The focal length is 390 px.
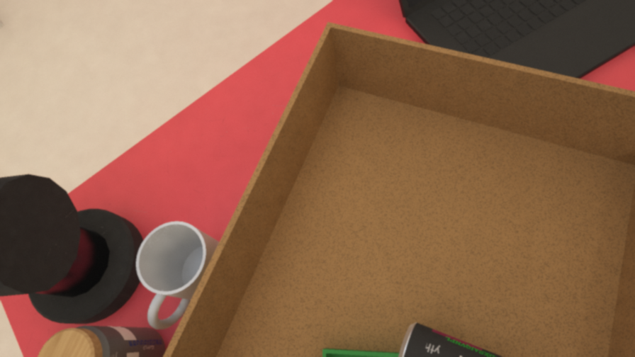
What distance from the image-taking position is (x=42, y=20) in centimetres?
163.4

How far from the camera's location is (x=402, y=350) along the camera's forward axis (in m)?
0.356

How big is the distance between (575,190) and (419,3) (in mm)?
340

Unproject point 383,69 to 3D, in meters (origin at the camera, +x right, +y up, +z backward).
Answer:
(0.084, 0.138, -0.491)

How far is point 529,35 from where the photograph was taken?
1.784 feet

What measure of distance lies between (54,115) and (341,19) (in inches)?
51.32

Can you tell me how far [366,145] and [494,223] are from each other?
0.185 m

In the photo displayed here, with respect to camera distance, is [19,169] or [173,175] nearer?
[173,175]

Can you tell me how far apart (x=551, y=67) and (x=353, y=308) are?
1.350ft

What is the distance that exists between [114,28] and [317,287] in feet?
5.098

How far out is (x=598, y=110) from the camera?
1.346ft

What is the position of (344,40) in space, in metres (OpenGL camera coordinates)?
(0.032, 0.168, -0.469)

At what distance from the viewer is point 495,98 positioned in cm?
45.8

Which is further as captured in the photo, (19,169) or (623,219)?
(19,169)

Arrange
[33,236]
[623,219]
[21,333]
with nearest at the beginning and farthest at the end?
[33,236] < [623,219] < [21,333]

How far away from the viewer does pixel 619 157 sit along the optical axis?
466mm

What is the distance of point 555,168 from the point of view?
0.478m

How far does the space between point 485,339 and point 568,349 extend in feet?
0.273

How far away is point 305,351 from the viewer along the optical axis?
0.439m

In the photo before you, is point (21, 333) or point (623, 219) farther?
point (21, 333)

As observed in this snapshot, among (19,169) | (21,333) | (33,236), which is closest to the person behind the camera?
(33,236)

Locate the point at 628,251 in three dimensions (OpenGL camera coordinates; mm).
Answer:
(342, -80, -425)

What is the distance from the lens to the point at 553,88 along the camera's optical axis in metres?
0.408
